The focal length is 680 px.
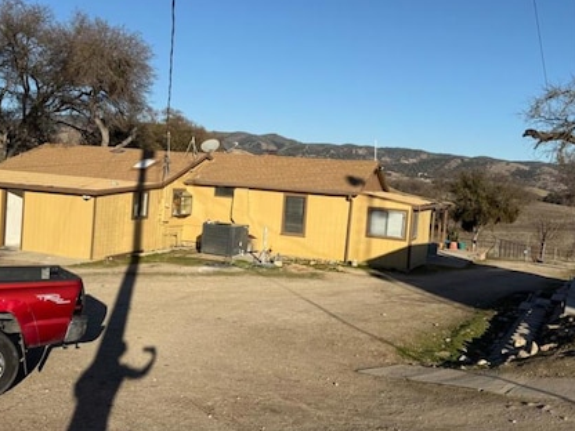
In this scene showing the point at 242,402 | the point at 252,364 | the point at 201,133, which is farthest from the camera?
the point at 201,133

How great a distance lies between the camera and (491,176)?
171 feet

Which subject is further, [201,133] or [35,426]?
[201,133]

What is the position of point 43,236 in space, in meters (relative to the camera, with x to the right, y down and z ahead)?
(-7.72, 0.68, 21.08)

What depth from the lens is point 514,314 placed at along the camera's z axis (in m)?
17.0

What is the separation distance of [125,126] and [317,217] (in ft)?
76.4

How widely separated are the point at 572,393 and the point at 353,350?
3.78 m

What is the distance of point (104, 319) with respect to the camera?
12012 millimetres

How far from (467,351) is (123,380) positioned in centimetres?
672

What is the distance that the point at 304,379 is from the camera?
9026mm

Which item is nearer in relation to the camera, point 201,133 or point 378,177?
point 378,177

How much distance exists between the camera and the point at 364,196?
81.0 ft

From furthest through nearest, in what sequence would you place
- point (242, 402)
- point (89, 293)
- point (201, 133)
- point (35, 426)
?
point (201, 133) > point (89, 293) > point (242, 402) > point (35, 426)

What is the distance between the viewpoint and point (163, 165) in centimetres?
2529

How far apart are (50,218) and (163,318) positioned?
10.1m

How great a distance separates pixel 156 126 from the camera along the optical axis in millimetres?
55722

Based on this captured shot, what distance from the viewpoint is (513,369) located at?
31.8 feet

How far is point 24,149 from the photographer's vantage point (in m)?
41.6

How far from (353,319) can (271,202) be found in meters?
12.0

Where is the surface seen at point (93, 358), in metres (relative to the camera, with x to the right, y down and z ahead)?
(-2.70, 1.99, 9.34)

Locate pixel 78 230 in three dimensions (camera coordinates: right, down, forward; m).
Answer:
(-6.41, 0.44, 20.44)

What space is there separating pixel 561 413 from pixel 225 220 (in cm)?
1949

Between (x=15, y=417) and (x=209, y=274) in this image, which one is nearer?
(x=15, y=417)
